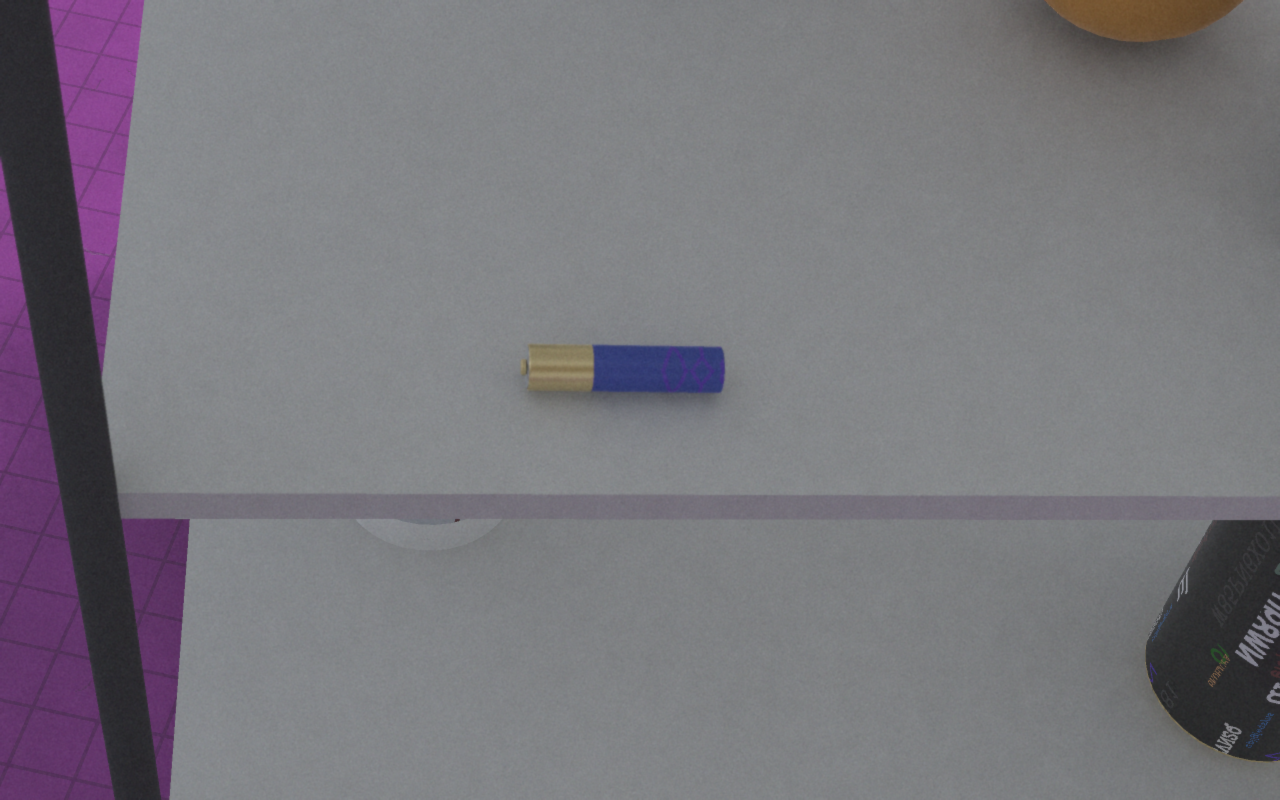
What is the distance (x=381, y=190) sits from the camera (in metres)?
0.486

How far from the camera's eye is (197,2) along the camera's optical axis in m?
0.521

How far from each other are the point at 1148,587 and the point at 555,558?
208 mm

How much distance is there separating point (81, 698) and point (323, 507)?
0.248m

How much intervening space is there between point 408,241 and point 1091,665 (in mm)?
319

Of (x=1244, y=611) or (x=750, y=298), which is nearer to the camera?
(x=750, y=298)

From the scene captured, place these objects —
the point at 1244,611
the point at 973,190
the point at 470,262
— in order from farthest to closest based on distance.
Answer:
the point at 1244,611, the point at 973,190, the point at 470,262

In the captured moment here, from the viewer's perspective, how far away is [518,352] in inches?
18.04

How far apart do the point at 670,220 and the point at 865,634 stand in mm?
236

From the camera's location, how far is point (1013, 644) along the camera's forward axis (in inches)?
26.93

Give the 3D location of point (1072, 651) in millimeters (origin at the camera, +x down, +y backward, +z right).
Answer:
(85, -685, 147)

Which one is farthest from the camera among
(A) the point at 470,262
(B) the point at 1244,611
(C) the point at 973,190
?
(B) the point at 1244,611

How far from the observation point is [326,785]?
0.622 metres

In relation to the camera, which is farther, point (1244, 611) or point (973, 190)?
point (1244, 611)

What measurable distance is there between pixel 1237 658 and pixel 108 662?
0.350m

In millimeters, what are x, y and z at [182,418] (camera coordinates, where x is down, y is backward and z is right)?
(4, -436, -99)

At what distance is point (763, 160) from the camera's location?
1.666 ft

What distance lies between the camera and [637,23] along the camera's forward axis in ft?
1.757

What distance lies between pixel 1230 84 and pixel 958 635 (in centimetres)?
22.0

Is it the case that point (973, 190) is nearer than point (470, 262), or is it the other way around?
point (470, 262)

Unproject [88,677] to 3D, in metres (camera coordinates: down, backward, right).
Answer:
(0.089, -0.646, -0.176)

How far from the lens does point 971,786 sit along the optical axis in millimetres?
647

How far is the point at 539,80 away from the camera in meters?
0.517
